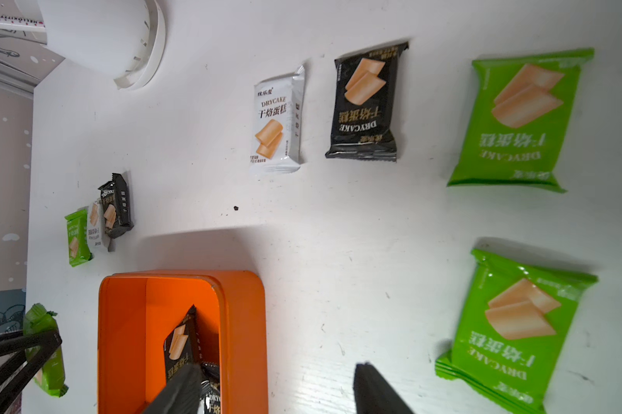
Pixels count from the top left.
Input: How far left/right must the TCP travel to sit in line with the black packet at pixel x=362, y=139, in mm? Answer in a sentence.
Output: The left-right offset of the black packet at pixel x=362, y=139 with respect to the end effector is 63 millimeters to the right.
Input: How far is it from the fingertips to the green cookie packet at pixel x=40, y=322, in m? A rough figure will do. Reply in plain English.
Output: Straight-line range from the fingertips to the green cookie packet at pixel x=40, y=322: 0.24 meters.
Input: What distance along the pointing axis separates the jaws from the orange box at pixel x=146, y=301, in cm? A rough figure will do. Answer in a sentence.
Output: In the gripper's forward direction, the gap from the tips to the orange box at pixel x=146, y=301 measures 20 centimeters.
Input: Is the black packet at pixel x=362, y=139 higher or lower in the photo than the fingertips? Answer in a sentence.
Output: In the photo, the black packet at pixel x=362, y=139 appears higher than the fingertips.
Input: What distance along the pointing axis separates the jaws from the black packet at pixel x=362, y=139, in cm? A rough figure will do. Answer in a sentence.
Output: Projected onto the approach axis, the distance from the fingertips to the black packet at pixel x=362, y=139 comes to 14 centimeters.
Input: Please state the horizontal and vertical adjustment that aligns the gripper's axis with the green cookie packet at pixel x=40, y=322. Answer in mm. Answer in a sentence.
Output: To center the green cookie packet at pixel x=40, y=322 on the tool axis, the gripper moves 203 millimeters to the left and 79 millimeters down.
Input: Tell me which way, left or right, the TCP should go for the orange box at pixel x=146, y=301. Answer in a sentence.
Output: Measured against the claw, the orange box at pixel x=146, y=301 lies left.
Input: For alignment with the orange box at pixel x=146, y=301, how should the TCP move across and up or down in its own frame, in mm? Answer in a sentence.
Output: In gripper coordinates, pointing the fingers straight at the orange box at pixel x=146, y=301 calls for a shift of 168 millimeters to the left and 141 millimeters down.
